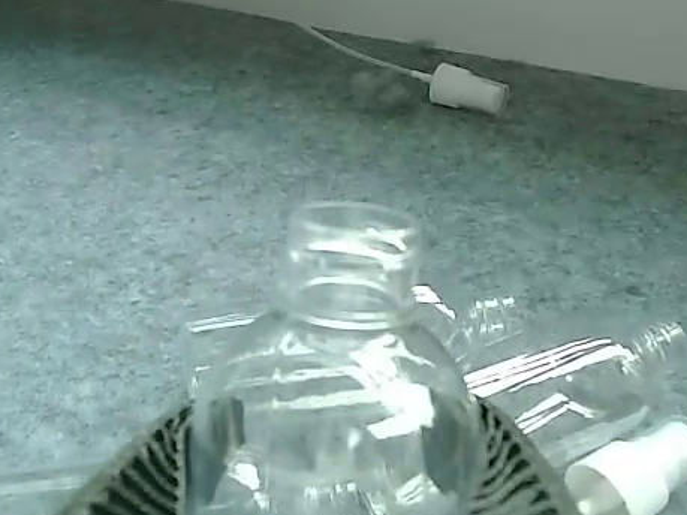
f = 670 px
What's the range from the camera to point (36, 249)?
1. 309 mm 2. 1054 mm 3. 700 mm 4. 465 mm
1.
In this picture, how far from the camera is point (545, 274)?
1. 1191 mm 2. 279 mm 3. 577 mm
2.
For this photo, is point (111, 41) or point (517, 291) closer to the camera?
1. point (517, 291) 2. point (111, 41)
1.
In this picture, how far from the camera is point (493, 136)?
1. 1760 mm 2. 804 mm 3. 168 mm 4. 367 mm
4.
